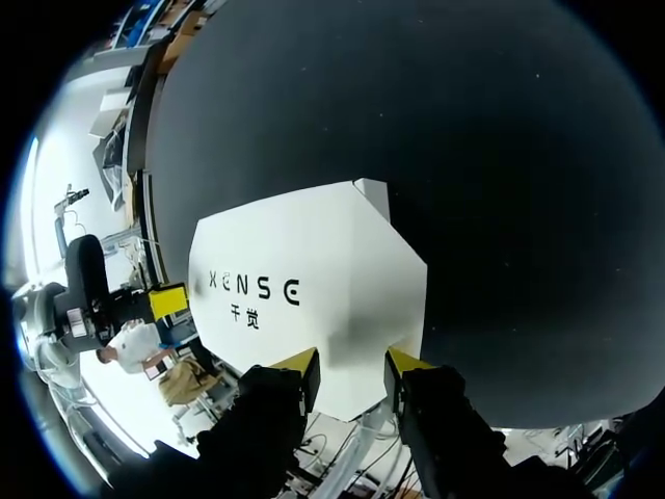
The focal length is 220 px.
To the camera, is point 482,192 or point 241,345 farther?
point 241,345

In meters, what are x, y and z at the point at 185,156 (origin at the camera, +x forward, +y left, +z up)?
(0.262, 0.279, 0.188)

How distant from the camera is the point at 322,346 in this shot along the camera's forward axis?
11.4cm

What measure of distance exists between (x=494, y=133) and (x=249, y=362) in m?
0.255

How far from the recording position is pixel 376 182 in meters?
0.119

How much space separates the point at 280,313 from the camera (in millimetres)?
141

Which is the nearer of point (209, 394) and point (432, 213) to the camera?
point (432, 213)

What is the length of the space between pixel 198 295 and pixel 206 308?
0.022 metres

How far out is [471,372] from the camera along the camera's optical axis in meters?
0.141

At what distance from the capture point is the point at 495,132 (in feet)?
0.294

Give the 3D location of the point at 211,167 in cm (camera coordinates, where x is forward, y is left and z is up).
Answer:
(22.6, 18.0, 12.9)

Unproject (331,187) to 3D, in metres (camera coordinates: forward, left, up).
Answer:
(0.112, 0.009, 0.042)

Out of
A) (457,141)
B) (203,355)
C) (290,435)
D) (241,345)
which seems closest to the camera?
(290,435)

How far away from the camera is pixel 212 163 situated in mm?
223

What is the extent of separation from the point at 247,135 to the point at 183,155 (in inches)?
8.46

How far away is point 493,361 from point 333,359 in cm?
12.3

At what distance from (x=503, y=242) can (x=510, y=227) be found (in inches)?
0.43

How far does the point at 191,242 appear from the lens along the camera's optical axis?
313mm

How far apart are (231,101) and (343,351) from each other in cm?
28.8

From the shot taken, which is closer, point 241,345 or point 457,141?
point 457,141

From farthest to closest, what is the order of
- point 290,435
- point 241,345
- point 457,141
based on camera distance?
point 241,345, point 457,141, point 290,435

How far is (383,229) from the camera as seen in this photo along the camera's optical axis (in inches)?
4.31

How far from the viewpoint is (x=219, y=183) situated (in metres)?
0.223
